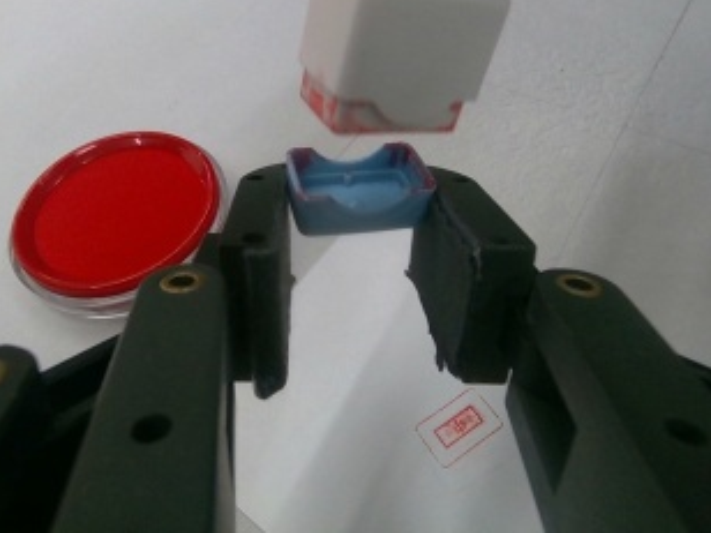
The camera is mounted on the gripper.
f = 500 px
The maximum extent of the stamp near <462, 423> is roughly 2.2 centimetres.
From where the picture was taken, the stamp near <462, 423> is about 14.2 centimetres away.
